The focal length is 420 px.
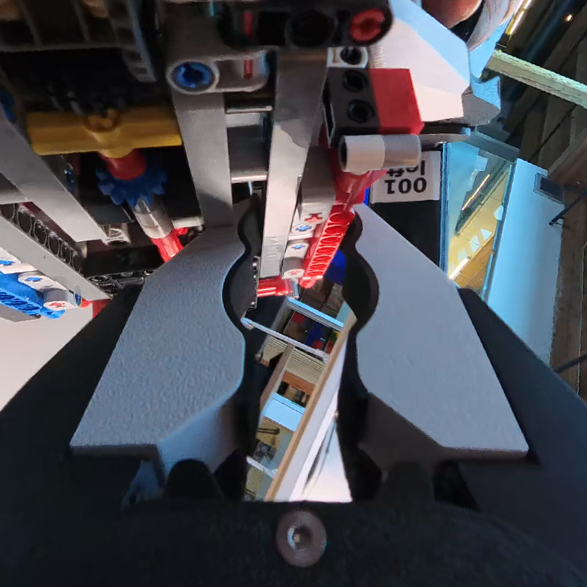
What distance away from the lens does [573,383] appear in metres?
4.49

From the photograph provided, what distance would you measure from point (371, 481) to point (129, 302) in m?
0.13

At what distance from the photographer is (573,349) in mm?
4763

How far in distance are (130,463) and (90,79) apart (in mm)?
63

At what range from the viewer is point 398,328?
3.32 inches

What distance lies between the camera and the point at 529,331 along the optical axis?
189.13 inches

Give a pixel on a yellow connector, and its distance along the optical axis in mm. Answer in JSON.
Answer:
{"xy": [101, 132], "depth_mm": 75}

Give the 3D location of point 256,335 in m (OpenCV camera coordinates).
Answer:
(-0.054, 0.056, 0.651)

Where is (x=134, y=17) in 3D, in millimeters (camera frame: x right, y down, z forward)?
(-23, -39, 56)

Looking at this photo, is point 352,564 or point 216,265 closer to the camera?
point 352,564

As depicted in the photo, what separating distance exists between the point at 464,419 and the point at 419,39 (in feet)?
0.30

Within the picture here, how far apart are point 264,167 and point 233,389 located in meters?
0.05

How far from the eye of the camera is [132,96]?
0.07 m

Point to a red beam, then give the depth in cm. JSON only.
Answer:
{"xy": [331, 238], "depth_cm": 12.6}

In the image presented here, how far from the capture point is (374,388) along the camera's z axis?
0.243ft

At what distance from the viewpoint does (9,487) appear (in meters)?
0.06

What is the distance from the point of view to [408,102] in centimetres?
8.5
